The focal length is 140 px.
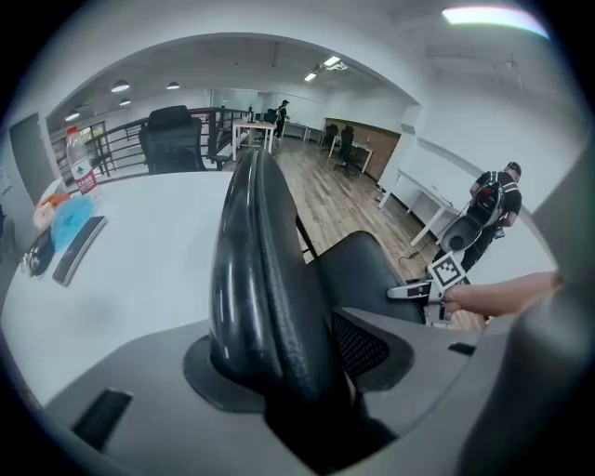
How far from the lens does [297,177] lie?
8.042ft

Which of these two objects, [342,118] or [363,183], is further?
[342,118]

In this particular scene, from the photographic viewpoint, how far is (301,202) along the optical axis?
184.4cm

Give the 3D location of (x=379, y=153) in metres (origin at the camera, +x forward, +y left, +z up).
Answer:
(3.146, -2.111, 2.284)

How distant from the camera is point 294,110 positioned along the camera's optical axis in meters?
4.876

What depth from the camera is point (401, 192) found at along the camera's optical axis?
2.693 metres

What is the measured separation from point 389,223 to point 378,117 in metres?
3.288

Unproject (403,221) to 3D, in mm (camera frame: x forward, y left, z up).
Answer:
(2181, -1819, 305)

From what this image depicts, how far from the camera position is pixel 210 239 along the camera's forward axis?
0.239m

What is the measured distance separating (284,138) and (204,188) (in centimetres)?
713.4

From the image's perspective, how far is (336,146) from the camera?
4466 mm

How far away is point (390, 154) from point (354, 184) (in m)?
1.350

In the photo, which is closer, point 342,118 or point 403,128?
point 403,128

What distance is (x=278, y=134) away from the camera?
15.694 feet

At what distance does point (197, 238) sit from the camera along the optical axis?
0.765 ft

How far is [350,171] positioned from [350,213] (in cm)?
242.8

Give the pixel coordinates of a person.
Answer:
[492, 201]

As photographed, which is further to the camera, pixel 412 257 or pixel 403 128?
pixel 403 128
